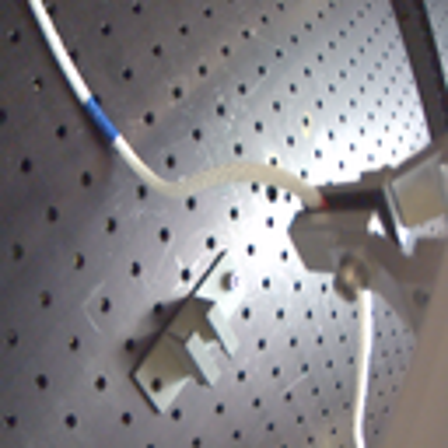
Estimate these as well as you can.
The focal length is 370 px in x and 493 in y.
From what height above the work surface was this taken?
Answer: Approx. 20.5 cm
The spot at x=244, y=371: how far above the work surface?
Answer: Approx. 0.0 cm
